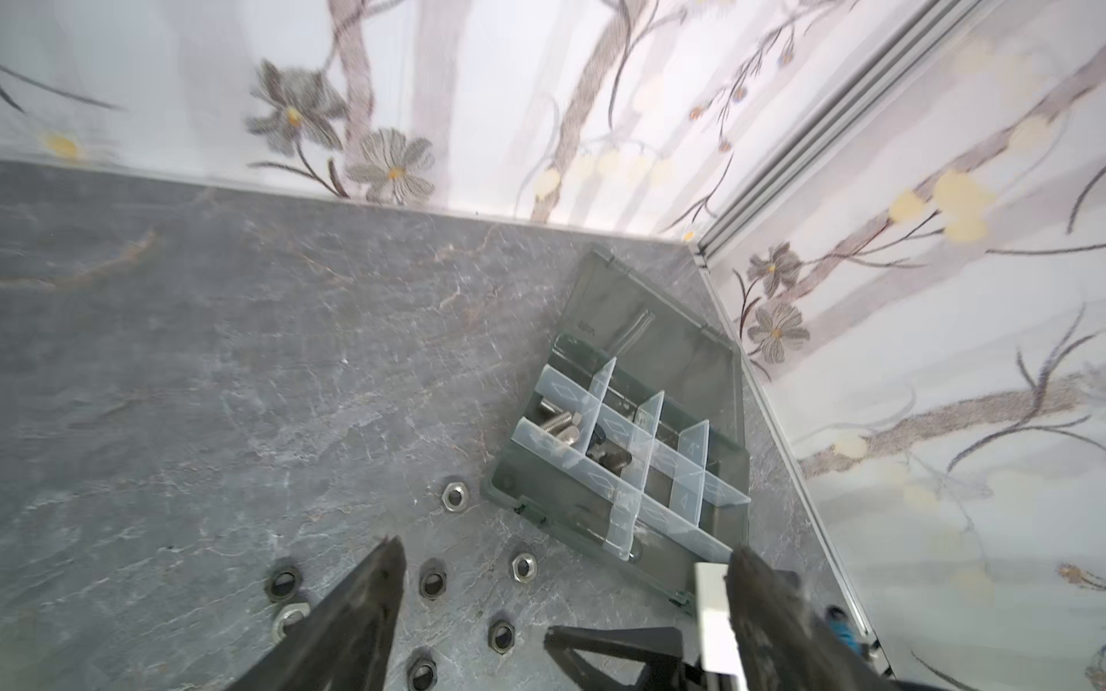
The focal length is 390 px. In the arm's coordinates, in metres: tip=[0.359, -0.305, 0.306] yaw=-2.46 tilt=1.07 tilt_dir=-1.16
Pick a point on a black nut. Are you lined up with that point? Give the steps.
Black nut: at (501, 634)
Where the gripper would land if lowered vertically: (401, 583)
Gap right in the picture ≈ 0.089 m
Gap up in the picture ≈ -0.036 m
Picture right, in the arm's axes = (cos(yaw), sin(yaw)) = (cos(-2.46), sin(-2.46)) = (-0.777, -0.630)
Picture up, in the arm's axes = (-sin(yaw), cos(yaw)) = (0.630, -0.777)
Move = gap right × picture right + gap up × picture up = 0.089 × (-0.777, -0.630) + (-0.036) × (0.630, -0.777) = (-0.092, -0.028) m
New position = tip + move = (0.359, -0.305) + (-0.092, -0.028) = (0.267, -0.333) m
Distance to move = √((-0.092)² + (-0.028)²) = 0.096 m
Lined up (within 0.02 m)? 0.096 ≥ 0.02, so no
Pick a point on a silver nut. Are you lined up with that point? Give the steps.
Silver nut: at (455, 497)
Where the gripper would land if lowered vertically: (401, 583)
Gap right in the picture ≈ 0.035 m
Gap up in the picture ≈ 0.066 m
Picture right, in the arm's axes = (cos(yaw), sin(yaw)) = (cos(-2.46), sin(-2.46)) = (-0.777, -0.630)
Picture up, in the arm's axes = (-sin(yaw), cos(yaw)) = (0.630, -0.777)
Move = gap right × picture right + gap up × picture up = 0.035 × (-0.777, -0.630) + 0.066 × (0.630, -0.777) = (0.014, -0.073) m
New position = tip + move = (0.359, -0.305) + (0.014, -0.073) = (0.373, -0.378) m
Distance to move = √(0.014² + (-0.073)²) = 0.074 m
Lined up (within 0.02 m)? 0.074 ≥ 0.02, so no
